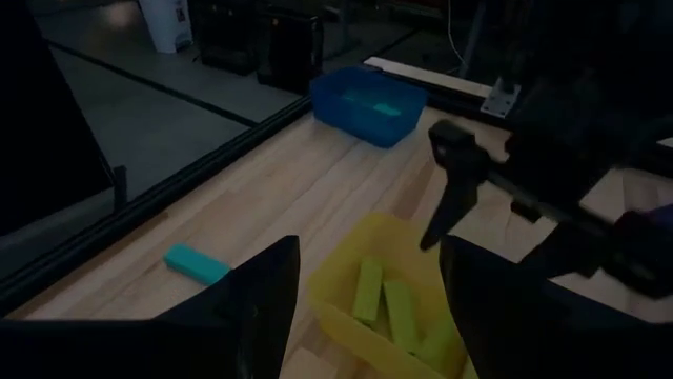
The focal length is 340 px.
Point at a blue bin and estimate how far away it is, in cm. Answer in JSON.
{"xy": [361, 93], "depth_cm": 66.6}
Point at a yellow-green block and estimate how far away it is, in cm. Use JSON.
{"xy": [368, 293], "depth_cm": 34.4}
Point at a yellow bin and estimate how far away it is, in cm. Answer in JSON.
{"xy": [384, 237], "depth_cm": 37.0}
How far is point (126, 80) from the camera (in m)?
2.624
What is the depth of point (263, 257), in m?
0.088
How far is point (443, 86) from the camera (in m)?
0.734
